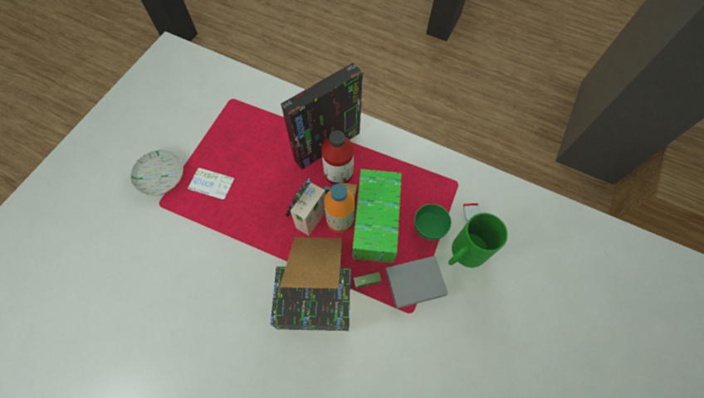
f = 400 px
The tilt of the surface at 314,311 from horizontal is 0°.
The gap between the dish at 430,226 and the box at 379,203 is 0.036 m.
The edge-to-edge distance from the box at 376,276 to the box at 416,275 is 0.015 m.
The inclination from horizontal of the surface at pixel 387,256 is 90°.
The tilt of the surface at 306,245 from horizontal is 44°.
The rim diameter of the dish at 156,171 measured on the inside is 0.108 m.
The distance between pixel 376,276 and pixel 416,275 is 0.077 m.
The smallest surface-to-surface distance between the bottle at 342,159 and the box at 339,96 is 0.022 m.
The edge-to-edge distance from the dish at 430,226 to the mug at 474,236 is 0.019 m.
